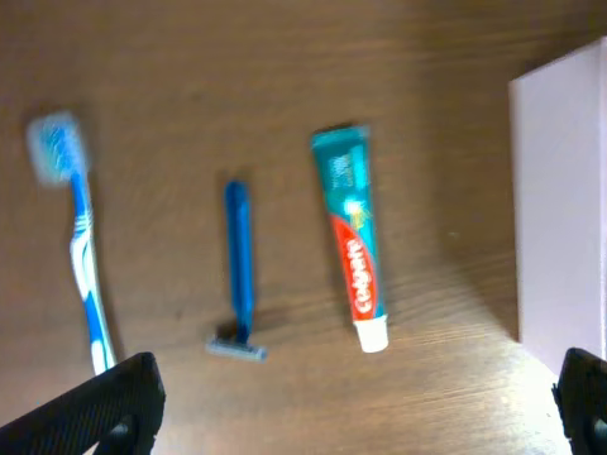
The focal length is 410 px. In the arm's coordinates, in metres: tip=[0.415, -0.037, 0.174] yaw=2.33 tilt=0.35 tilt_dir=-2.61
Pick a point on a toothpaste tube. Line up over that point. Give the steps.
Toothpaste tube: at (339, 144)
Spot straight below the gripper: (341, 252)
Offset right in the image ≈ -0.002 m
Offset up in the image ≈ 0.068 m
Image right, in the arm's axes = (cos(yaw), sin(yaw)) = (cos(2.33), sin(2.33)) = (-0.688, 0.725)
Image up, in the arm's axes = (-sin(yaw), cos(yaw)) = (-0.725, -0.688)
Move = offset right * image right + offset up * image up = -0.002 * (-0.688, 0.725) + 0.068 * (-0.725, -0.688) = (-0.048, -0.048) m
New position = tip + move = (0.415, -0.037) + (-0.048, -0.048) = (0.367, -0.085) m
Length of the move = sqrt((-0.048)^2 + (-0.048)^2) = 0.068 m
Lined up already (within 0.02 m)? 0.068 >= 0.02, so no
